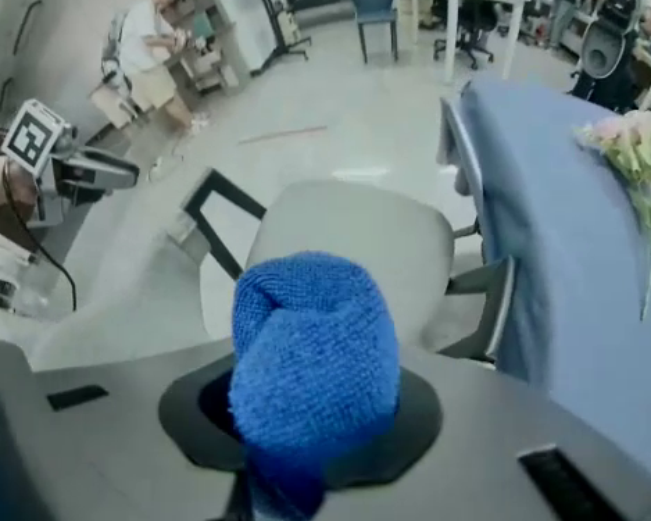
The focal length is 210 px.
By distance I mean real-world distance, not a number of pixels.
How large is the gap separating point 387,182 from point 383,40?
2409 mm

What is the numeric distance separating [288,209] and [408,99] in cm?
143.9

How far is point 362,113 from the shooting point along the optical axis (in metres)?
1.241

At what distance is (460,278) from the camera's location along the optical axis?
337 millimetres

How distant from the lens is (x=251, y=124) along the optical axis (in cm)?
148.1

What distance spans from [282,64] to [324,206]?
9.200 feet

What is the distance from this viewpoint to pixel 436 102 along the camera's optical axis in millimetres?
1160

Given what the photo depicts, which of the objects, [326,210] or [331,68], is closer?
[326,210]

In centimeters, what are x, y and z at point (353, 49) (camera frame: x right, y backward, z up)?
(39.2, -175.2, 245.3)

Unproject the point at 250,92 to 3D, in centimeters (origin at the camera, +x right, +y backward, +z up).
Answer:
(-80.4, -177.4, 183.2)

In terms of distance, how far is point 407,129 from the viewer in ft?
3.626

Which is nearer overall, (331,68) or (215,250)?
(215,250)

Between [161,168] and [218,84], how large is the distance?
1.519 meters

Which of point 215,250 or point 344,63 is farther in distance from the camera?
point 344,63

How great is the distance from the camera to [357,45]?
1.786 metres

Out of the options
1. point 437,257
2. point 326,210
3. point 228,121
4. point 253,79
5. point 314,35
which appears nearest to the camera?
point 437,257

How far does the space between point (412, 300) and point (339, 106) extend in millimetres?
1547

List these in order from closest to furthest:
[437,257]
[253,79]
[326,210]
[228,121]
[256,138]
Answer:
[437,257]
[326,210]
[256,138]
[228,121]
[253,79]

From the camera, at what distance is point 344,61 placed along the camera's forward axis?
1.638 metres

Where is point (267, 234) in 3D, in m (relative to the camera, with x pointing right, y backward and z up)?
(-0.138, -0.482, 0.061)

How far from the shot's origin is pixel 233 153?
137.2 cm

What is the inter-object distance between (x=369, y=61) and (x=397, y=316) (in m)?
2.397

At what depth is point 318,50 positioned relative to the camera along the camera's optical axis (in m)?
1.913
